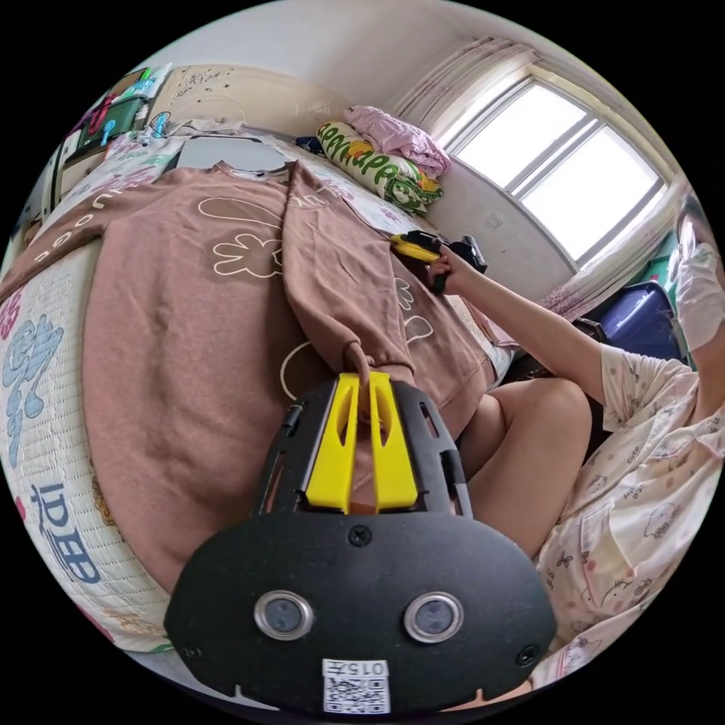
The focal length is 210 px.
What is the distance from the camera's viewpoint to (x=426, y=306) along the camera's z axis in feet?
1.421

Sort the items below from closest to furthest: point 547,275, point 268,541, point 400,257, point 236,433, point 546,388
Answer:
point 268,541
point 236,433
point 546,388
point 400,257
point 547,275

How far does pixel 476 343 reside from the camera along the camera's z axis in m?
0.513

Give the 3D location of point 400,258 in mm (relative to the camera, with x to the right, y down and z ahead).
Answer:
(87, -281, 492)

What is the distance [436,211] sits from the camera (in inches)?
55.21

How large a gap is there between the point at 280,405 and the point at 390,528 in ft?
0.527

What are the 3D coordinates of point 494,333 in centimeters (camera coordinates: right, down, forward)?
(44.2, -12.4, 64.9)

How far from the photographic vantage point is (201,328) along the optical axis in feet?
0.558

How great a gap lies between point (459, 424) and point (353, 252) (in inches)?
14.79

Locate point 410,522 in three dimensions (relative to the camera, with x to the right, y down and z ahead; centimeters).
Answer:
(1.2, 4.2, 4.8)

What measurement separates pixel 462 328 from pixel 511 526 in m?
0.453

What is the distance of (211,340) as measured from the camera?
17.1 cm

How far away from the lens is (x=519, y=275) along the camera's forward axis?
1.174 meters

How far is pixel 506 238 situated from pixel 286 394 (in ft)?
5.667

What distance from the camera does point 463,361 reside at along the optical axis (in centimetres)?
40.1

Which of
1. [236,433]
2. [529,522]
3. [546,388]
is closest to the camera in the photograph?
[236,433]

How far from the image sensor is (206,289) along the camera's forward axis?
19.0 cm

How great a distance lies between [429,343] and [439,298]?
0.221 meters

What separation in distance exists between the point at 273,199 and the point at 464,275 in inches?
17.83

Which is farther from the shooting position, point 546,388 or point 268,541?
point 546,388

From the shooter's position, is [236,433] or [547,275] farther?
[547,275]

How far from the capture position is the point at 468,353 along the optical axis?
44.0 centimetres

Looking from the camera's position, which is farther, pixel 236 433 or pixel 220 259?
pixel 220 259
